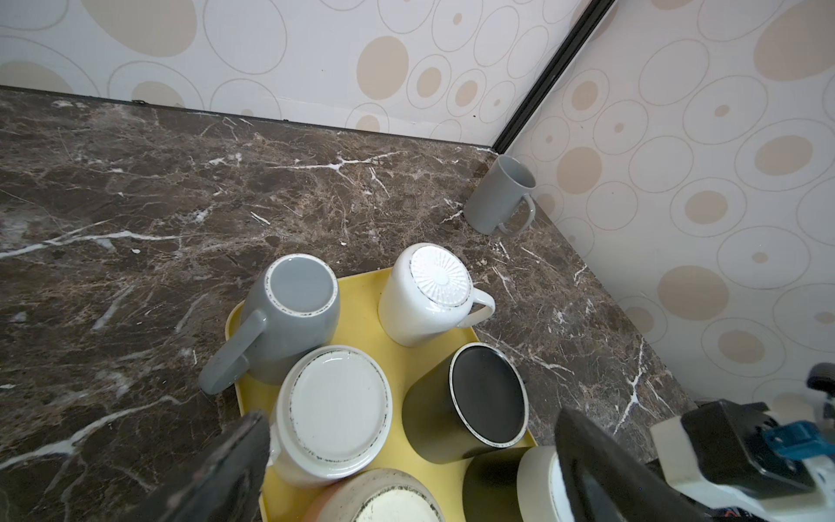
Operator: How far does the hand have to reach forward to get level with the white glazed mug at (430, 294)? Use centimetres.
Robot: 18.1 centimetres
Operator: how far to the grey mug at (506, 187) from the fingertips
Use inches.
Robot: 17.4 inches
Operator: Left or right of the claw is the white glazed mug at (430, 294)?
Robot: Right
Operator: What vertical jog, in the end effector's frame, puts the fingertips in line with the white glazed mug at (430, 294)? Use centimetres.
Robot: 6.7 centimetres down
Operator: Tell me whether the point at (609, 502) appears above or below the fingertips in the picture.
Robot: Below
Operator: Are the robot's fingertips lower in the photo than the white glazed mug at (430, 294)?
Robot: Yes
